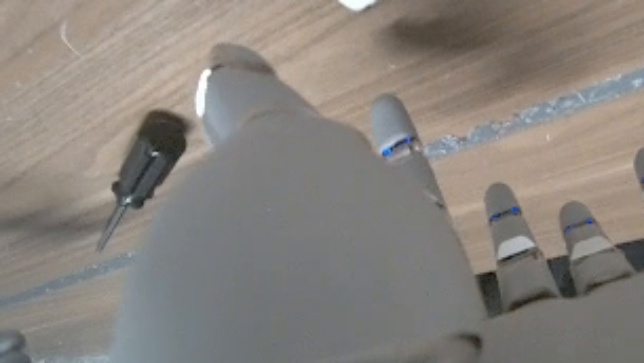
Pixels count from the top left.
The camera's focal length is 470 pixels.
Operator: Find the depth of the spot at pixel (184, 30). Give it in millimeters. Number only.
Robot: 223
Operator: Work out how far the spot at pixel (590, 22) is from the camera's viewpoint. Give it in millimeters. Number only.
Robot: 187
Operator: How much further from the camera does the spot at pixel (387, 72) appear to be than the spot at pixel (338, 7), in millimeters? Number only.
Robot: 31
Operator: Find the depth of the spot at pixel (102, 66). Give it in millimeters. Number only.
Robot: 251
Operator: How far is it from the spot at pixel (338, 7) over to the spot at pixel (102, 66), in millimeters? Number only.
Robot: 116
Operator: Is the spot at pixel (229, 34) out past 100 mm from the camera? (Y/N)
Robot: Y
Operator: what depth is the spot at pixel (423, 53) at
Give it in millimeters. Number only.
Robot: 218
Operator: How far are the spot at pixel (423, 53) and the spot at pixel (184, 30) from each other, in millimeters? Number only.
Robot: 103
